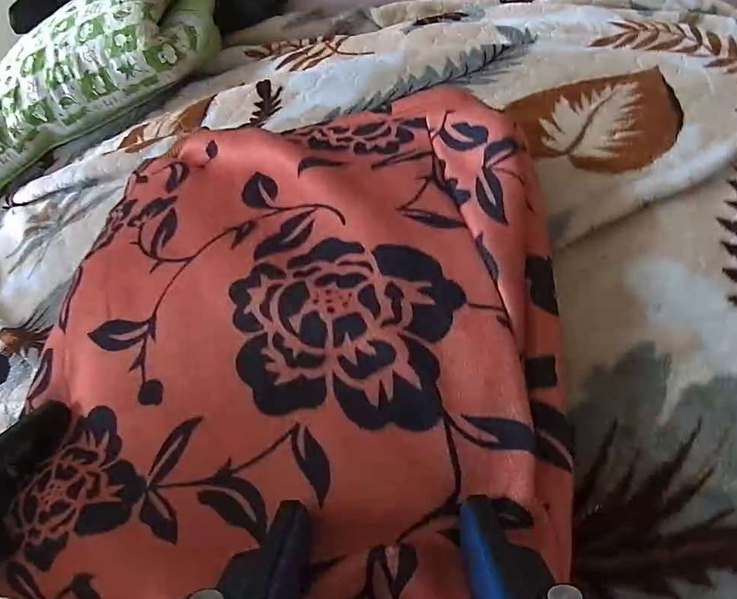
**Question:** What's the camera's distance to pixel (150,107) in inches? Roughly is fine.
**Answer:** 20

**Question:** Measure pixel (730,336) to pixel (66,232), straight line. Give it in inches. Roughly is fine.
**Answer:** 20

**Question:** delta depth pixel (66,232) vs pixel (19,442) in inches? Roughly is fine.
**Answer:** 10

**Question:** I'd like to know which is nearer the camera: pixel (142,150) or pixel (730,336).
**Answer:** pixel (730,336)

